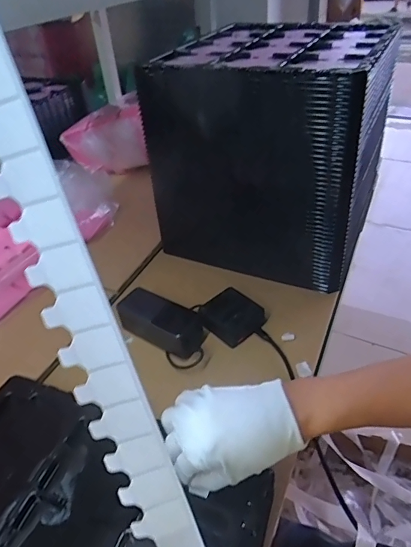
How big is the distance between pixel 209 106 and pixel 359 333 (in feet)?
5.141

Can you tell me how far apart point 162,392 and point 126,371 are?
1.316 feet

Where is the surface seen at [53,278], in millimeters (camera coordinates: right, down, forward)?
(-67, 2, 183)

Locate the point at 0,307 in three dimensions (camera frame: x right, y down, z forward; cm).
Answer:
(-33.9, 5.4, 69.8)

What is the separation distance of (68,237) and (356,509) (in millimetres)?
883

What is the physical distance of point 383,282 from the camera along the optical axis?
6.139 feet

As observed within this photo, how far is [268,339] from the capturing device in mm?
618

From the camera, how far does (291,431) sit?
38.0 centimetres

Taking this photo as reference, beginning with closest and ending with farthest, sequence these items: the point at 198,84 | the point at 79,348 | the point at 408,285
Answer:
the point at 79,348, the point at 198,84, the point at 408,285

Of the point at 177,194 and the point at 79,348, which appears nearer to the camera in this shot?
the point at 79,348

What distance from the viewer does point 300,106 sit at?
1.718ft

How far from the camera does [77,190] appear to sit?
0.918 metres

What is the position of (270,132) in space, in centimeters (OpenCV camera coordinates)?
(9.7, -21.0, 58.9)

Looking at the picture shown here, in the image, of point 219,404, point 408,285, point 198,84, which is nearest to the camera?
point 219,404

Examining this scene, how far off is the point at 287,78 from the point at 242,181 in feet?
0.702

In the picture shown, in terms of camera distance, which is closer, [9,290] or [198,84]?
[198,84]

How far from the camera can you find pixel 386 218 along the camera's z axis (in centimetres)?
209.8

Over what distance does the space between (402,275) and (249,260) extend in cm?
136.0

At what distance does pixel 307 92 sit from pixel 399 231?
1761 millimetres

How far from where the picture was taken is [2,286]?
2.392ft

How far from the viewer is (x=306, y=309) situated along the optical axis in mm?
665

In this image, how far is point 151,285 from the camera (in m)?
0.741
